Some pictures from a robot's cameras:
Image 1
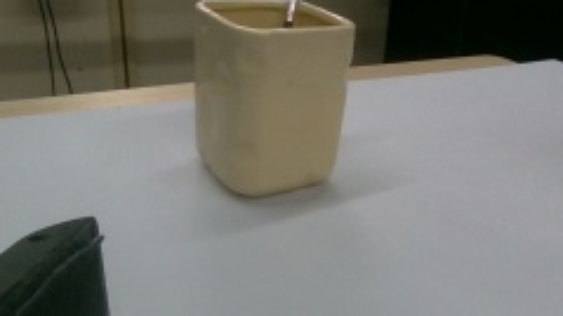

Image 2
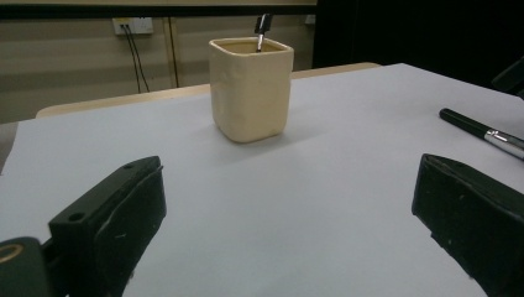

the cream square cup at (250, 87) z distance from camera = 29 cm
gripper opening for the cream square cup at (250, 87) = 9 cm
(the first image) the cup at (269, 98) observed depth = 29 cm
